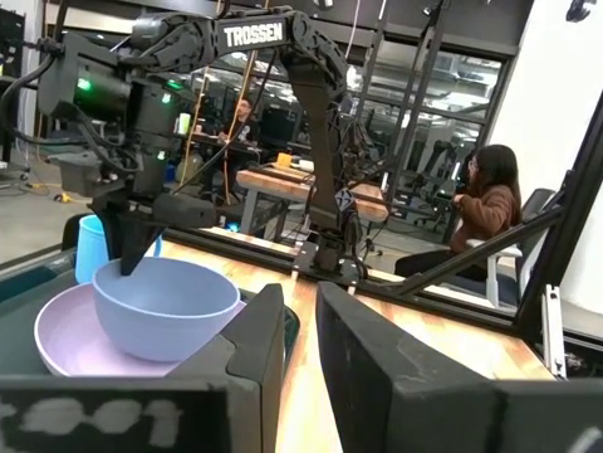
how far left or right do the fingers have to go to be in line with the plate at column 69, row 340
[a] left: 20.8 cm
[b] right: 20.8 cm
=> a
Robot, how far forward along the tool axis is the plate at column 69, row 340 from your fingertips?
[a] 15.3 cm
[b] 24.5 cm
[c] 39.2 cm
[d] 62.6 cm
=> b
Tool frame: the plate at column 69, row 340's up/down offset from the tool axis?
[a] up: 18.5 cm
[b] down: 18.5 cm
=> b
